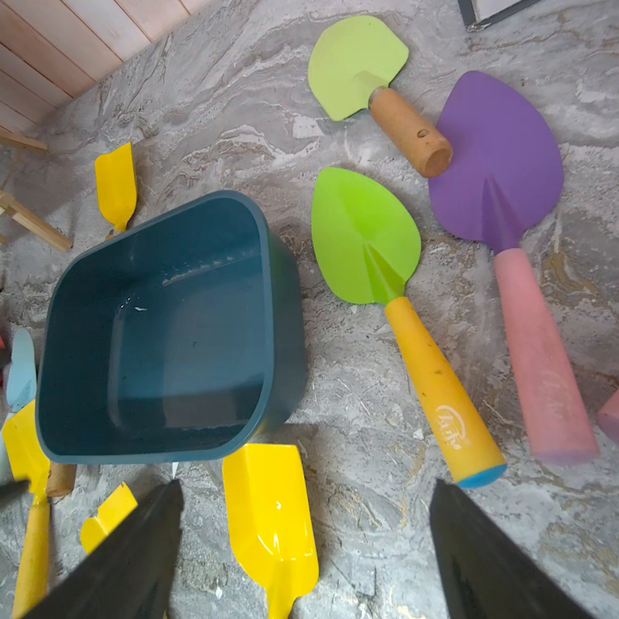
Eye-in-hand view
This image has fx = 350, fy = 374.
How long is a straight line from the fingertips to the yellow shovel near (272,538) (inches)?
6.9 in away.
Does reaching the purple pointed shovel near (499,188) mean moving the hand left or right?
Right!
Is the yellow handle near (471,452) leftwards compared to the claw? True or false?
false
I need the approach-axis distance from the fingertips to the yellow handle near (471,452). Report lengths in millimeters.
It's 57 mm.
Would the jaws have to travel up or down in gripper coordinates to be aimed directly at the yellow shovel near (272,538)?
Shift down.
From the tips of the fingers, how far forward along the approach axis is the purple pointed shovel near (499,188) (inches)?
6.3 in forward.
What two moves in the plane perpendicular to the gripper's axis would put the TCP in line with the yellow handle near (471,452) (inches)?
It's 3.0 in right and 1.8 in down.
